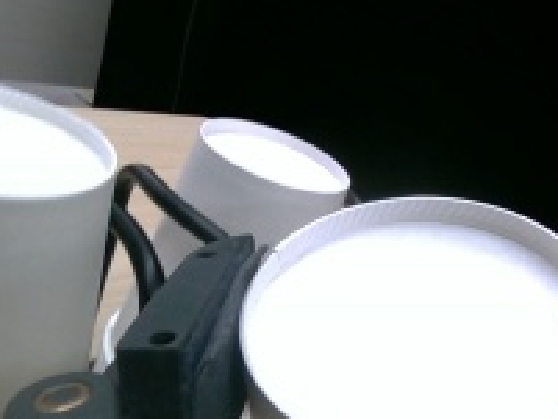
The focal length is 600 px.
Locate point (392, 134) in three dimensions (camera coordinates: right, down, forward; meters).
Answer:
(0.239, -0.155, 1.242)

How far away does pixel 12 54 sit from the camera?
1.639 metres

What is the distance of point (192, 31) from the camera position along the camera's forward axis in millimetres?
1567

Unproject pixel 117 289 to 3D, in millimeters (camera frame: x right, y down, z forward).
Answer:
(-91, 47, 361)

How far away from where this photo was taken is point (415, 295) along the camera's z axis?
0.300 feet

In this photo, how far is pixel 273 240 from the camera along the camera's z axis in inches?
7.65

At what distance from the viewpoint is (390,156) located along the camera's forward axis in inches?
49.20

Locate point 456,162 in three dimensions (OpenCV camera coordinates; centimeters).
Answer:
(35.1, -9.3, 115.7)

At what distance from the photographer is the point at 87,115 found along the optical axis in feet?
1.900

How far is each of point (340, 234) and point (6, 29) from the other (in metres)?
1.687

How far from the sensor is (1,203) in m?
0.112

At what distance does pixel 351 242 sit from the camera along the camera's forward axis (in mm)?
108

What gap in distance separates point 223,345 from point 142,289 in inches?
2.72

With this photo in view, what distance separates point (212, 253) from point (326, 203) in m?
0.104

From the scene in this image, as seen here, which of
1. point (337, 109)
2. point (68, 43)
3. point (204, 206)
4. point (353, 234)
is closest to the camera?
point (353, 234)

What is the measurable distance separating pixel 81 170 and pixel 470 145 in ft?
3.576

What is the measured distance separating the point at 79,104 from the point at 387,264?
6.039ft

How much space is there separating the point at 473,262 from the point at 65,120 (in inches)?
4.08

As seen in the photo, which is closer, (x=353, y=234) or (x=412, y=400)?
(x=412, y=400)

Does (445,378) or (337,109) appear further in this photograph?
(337,109)

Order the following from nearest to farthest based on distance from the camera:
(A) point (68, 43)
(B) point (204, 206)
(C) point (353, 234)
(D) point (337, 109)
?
1. (C) point (353, 234)
2. (B) point (204, 206)
3. (D) point (337, 109)
4. (A) point (68, 43)

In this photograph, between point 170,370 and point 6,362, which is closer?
point 170,370

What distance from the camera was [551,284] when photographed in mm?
88
